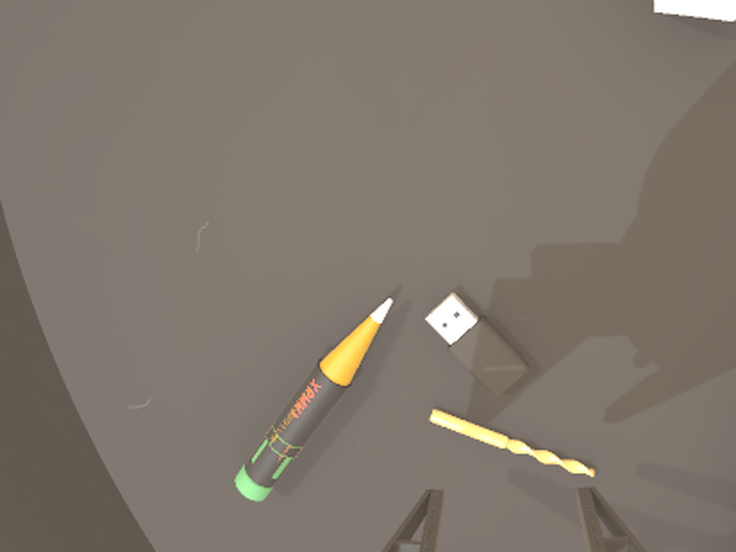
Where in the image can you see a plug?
(477, 345)

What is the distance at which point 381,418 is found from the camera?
0.198 m

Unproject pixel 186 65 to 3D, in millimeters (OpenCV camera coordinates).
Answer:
(-67, -73, 186)

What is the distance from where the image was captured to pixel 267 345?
0.201 m

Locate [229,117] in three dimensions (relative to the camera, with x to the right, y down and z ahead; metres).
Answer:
(-0.049, -0.054, 0.187)

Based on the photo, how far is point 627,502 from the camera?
18.6 cm

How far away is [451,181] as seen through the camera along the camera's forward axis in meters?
0.175

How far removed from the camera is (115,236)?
8.11 inches

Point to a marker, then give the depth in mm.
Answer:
(306, 409), 187 mm

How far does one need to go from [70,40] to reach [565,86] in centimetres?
18.9

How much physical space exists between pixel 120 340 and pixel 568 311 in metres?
0.172

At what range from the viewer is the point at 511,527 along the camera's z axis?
0.198 meters

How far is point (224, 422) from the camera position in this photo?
21.3cm

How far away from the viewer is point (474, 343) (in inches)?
6.98
